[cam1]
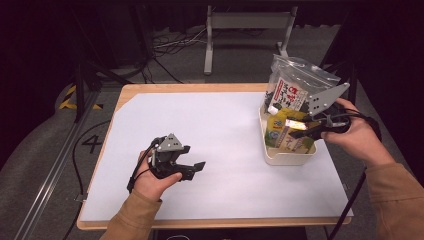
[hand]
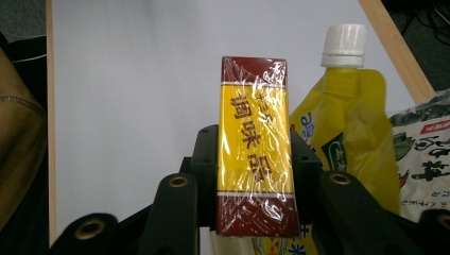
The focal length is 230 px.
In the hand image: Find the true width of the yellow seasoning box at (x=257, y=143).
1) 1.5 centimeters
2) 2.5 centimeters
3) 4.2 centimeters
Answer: 2
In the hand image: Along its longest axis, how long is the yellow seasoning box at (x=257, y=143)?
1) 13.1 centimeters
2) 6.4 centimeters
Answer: 2
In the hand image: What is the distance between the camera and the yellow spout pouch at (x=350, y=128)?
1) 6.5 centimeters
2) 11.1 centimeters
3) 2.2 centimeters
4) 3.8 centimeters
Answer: 2
